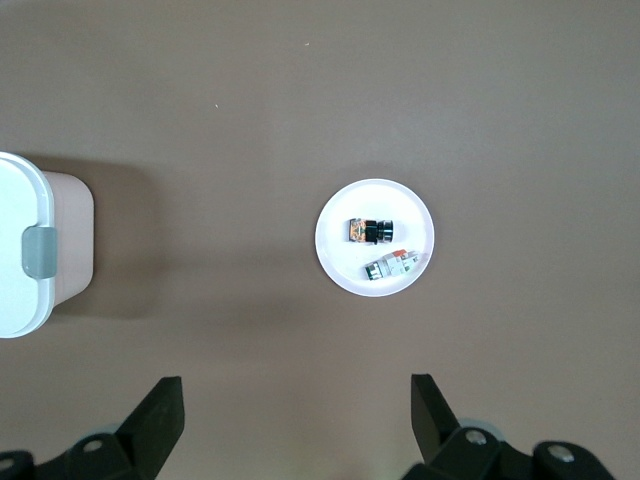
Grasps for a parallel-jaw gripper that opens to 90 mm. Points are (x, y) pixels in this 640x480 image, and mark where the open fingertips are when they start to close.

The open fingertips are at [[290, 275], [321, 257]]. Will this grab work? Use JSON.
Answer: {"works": false, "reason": "finger_hits_object"}

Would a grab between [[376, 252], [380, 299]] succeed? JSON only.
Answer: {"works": true}

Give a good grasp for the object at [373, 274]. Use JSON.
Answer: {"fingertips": [[327, 281], [345, 264]]}

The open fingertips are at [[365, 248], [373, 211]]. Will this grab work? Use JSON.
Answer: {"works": true}

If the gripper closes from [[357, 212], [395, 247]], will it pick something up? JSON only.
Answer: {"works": false, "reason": "slips"}

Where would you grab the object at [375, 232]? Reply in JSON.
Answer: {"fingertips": [[370, 212], [370, 248]]}

